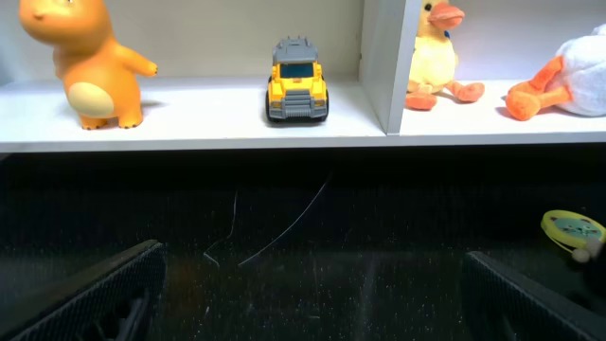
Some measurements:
Prompt: How far is the point at [16, 266] away from the drum seen at [571, 227]?
Response: 53.0 cm.

Prompt: How far is the point at [396, 245] away from the point at [202, 225]?
Response: 20.2 cm.

Prompt: How far is the point at [454, 233] away from the point at [361, 221]?
Response: 9.3 cm.

Prompt: How far is the point at [45, 175] away from the point at [91, 261]?
Response: 21.5 cm.

Prompt: Distance of the drum seen at [571, 227] from the lens?
Response: 28.7 cm.

Prompt: What is the depth value of the point at [396, 245]?
Response: 29.8 cm.

Prompt: Tell me how far into the scene the point at [202, 225] sits, measured from the camera.
Response: 33.0 cm.

Prompt: The point at [91, 261] is how far from the camera?
Response: 29.3 cm.

